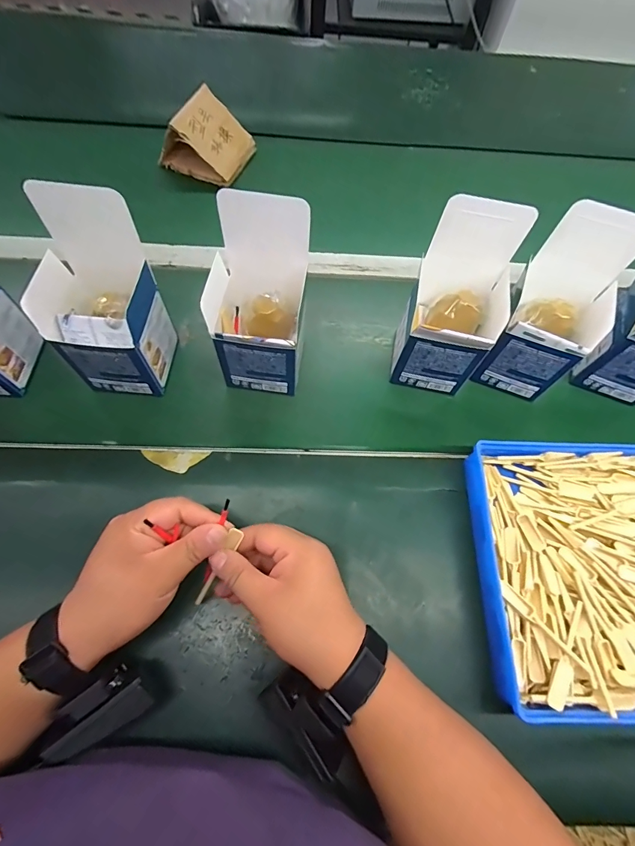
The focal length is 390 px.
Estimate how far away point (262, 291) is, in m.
0.346
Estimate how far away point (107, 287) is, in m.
0.326
